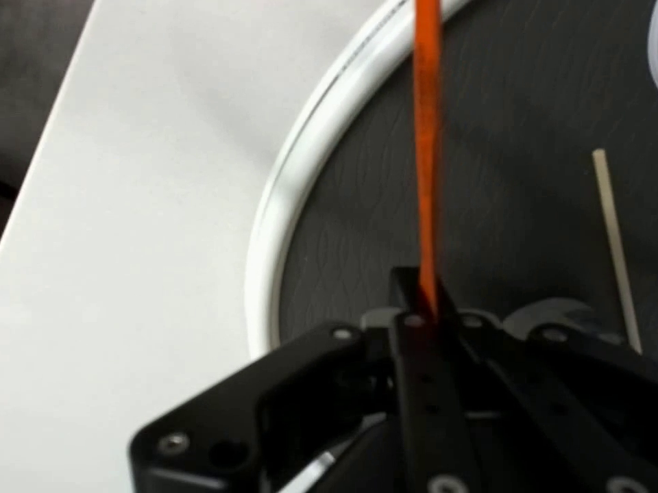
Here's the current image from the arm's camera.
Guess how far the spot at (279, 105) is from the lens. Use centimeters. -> 23.0
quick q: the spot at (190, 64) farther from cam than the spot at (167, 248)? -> no
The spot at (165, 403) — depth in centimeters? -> 34.1
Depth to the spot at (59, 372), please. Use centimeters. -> 32.1
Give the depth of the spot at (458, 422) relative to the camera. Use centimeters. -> 8.5
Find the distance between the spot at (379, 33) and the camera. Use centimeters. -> 20.3
